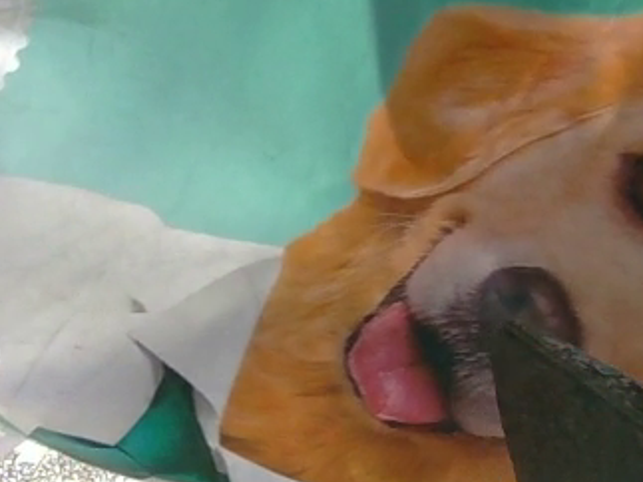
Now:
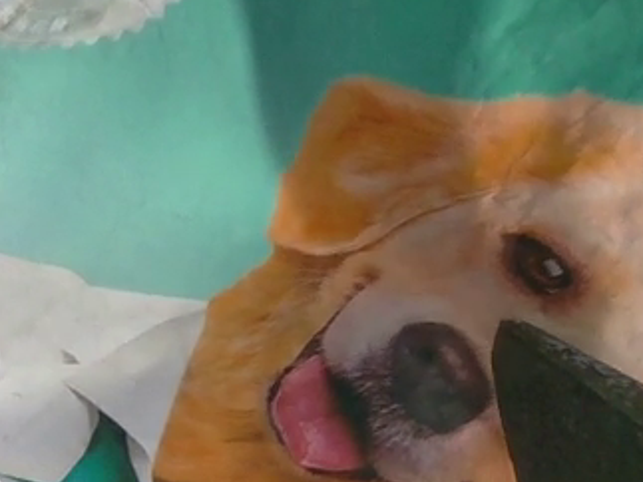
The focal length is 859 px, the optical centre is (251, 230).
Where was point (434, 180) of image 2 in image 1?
[550, 103]
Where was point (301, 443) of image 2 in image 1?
[379, 395]
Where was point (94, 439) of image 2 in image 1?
[158, 394]
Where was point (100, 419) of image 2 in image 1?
[165, 373]
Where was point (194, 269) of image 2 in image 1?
[275, 211]
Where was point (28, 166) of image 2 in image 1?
[115, 93]
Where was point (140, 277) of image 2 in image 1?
[219, 220]
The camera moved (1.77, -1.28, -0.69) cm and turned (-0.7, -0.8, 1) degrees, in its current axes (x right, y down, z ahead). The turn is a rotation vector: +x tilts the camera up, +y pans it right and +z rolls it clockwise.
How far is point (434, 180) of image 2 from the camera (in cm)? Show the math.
In image 1: (550, 103)
Lens distortion: small
With the camera's turn undone = (550, 103) rotated by (0.7, 0.8, -1) degrees = (562, 86)
Shift in x = 562 - 434 = 128 px
Pixels from centre = 562 - 251 = 311 px
Depth = (focal length * move right - pixels from centre * move ahead) / shift = (859 * 1.77 - 311 * (-0.69)) / 128 = (1520.43 - (-214.59)) / 128 = 1735.02 / 128 = 13.6 cm
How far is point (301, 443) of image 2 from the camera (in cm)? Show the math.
In image 1: (379, 395)
Lens distortion: small
With the camera's turn undone = (379, 395) rotated by (0.7, 0.8, -1) degrees = (394, 382)
Shift in x = 394 - 301 = 93 px
Pixels from centre = 394 - 251 = 143 px
Depth = (focal length * move right - pixels from centre * move ahead) / shift = (859 * 1.77 - 143 * (-0.69)) / 93 = (1520.43 - (-98.67)) / 93 = 1619.1 / 93 = 17.4 cm
